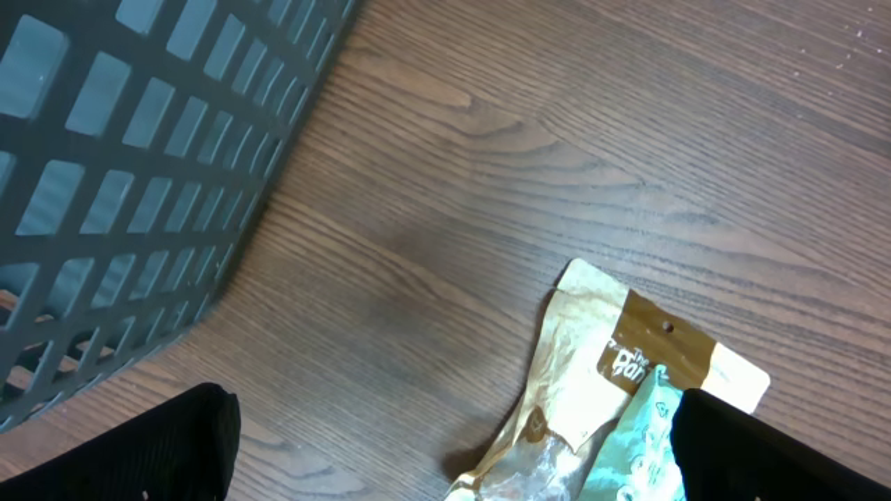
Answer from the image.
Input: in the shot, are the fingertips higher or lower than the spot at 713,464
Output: higher
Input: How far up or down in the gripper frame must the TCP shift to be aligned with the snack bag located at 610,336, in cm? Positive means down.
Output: 11
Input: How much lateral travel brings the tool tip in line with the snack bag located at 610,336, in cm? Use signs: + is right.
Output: 11
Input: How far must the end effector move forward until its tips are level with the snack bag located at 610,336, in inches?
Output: 7
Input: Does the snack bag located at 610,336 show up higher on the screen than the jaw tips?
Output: yes
